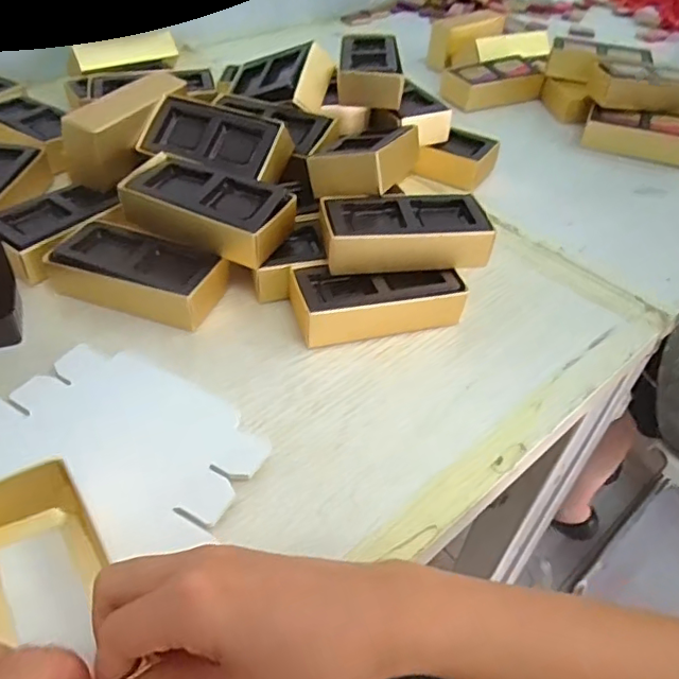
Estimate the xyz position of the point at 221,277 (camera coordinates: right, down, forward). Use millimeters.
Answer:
(-86, -45, 435)

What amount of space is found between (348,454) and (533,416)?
120mm

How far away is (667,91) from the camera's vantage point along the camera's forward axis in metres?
0.62

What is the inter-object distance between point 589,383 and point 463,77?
465 mm

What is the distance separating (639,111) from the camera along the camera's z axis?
2.099ft

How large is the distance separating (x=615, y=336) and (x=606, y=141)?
0.31 metres

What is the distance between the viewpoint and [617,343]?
42.8 centimetres

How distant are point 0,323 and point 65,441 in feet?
0.35

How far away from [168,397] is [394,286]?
168 millimetres

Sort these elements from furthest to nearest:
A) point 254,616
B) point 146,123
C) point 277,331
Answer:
point 146,123, point 277,331, point 254,616

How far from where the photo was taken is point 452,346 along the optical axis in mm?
417

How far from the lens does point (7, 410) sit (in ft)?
1.17

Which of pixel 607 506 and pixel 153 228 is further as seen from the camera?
pixel 607 506

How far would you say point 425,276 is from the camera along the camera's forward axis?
0.42 m

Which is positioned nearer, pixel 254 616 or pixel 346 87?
pixel 254 616

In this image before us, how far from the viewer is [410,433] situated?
0.36 meters

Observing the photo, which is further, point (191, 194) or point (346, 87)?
point (346, 87)

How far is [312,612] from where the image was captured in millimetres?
219

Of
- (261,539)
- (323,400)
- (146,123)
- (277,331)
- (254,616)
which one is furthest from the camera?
(146,123)

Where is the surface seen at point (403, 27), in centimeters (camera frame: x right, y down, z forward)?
(9.8, -47.9, 91.9)

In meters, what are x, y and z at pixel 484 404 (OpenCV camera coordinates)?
(0.093, 0.042, 0.383)

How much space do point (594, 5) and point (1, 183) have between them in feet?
3.37

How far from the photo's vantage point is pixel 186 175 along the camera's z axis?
0.44m
